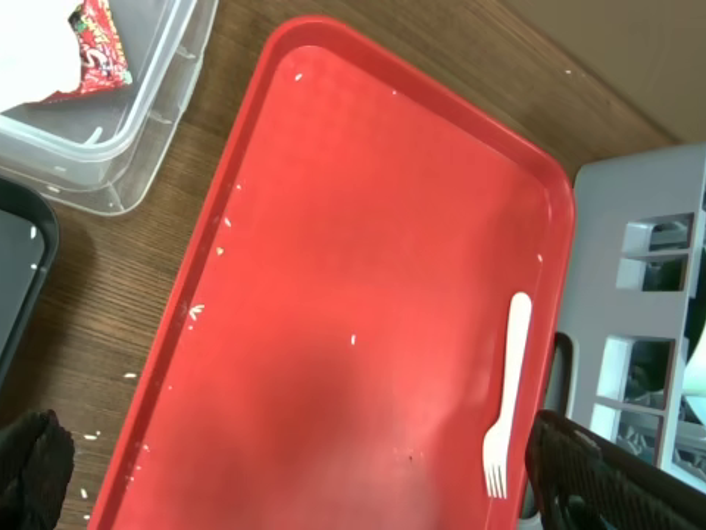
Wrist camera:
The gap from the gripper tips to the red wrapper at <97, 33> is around 0.251 m.
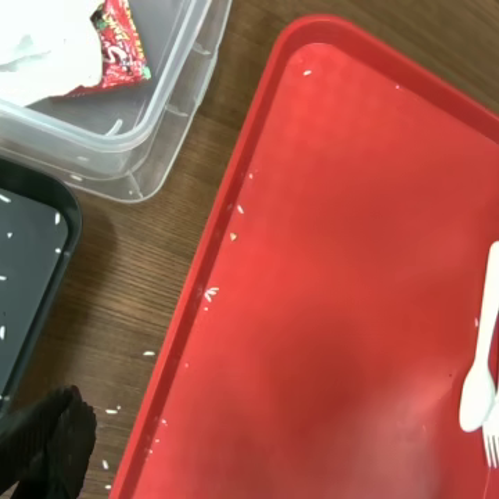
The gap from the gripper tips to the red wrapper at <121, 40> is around 0.247 m.
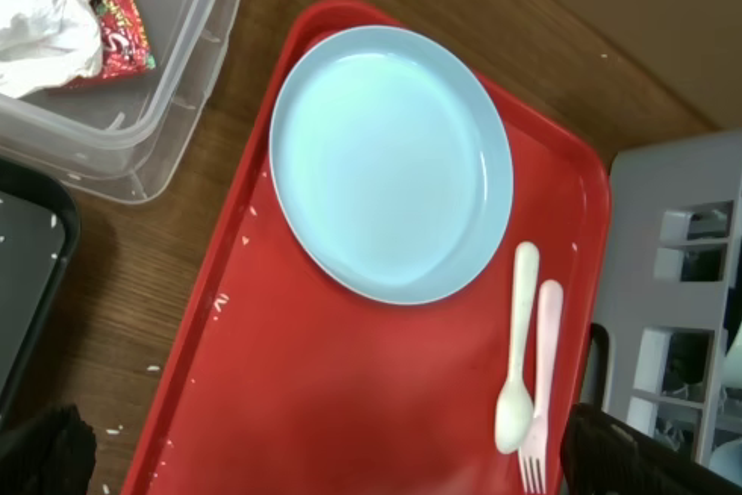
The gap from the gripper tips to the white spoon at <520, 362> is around 0.313 m.
